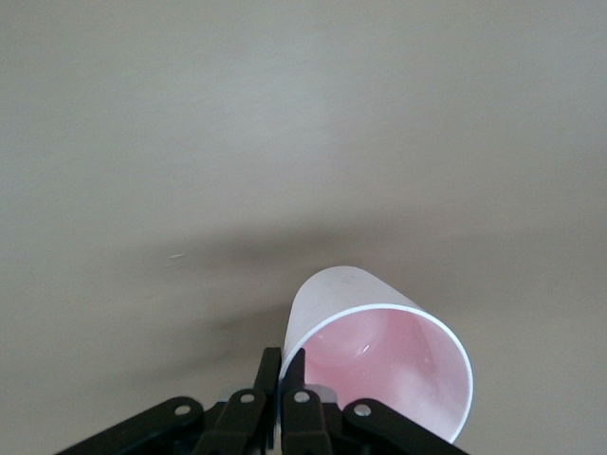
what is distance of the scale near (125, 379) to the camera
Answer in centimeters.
not in view
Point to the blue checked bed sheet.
no blue checked bed sheet visible
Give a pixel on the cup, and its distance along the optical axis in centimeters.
(380, 354), 22 cm
